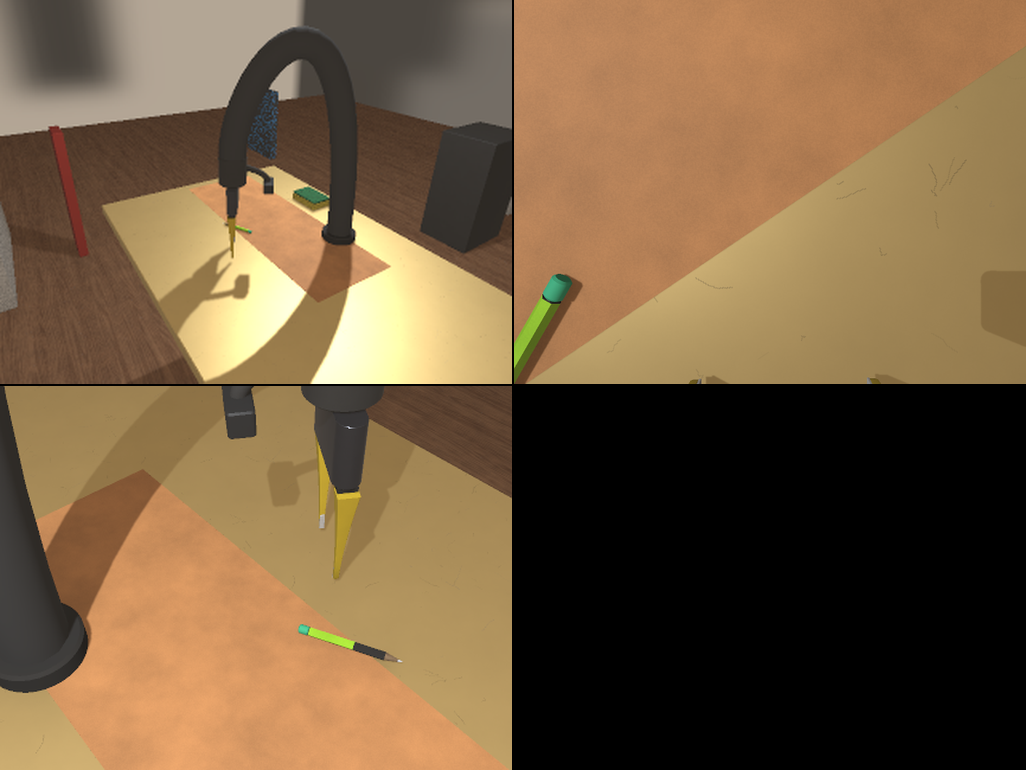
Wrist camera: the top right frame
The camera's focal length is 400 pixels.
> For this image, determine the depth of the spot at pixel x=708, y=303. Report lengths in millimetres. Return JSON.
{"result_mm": 171}
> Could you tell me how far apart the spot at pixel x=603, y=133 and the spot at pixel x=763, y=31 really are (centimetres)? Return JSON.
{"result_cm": 8.0}
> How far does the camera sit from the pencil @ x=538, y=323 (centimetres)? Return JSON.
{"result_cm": 16.2}
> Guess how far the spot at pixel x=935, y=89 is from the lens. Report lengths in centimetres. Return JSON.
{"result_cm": 17.0}
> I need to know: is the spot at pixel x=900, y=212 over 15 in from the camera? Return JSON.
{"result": false}
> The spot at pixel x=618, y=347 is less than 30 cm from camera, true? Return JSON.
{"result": true}
